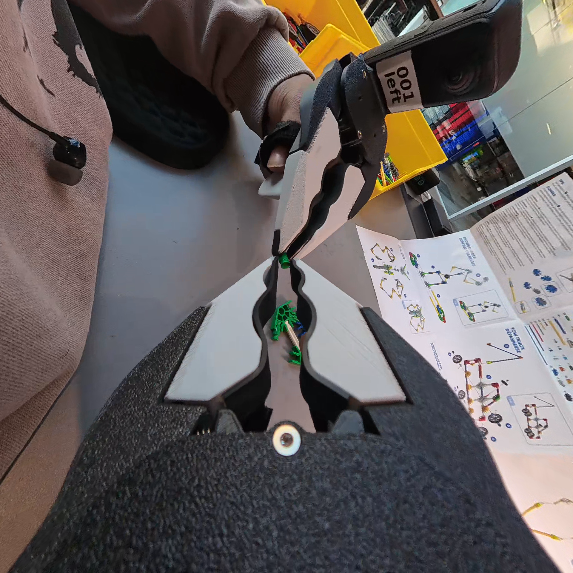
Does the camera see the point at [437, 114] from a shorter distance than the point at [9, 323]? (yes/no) no
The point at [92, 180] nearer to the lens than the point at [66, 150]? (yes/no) no
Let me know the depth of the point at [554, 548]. 12.7 in
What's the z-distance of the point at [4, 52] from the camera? 3.5 in
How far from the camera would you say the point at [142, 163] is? 7.8 in
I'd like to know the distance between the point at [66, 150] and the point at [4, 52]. 1.3 in
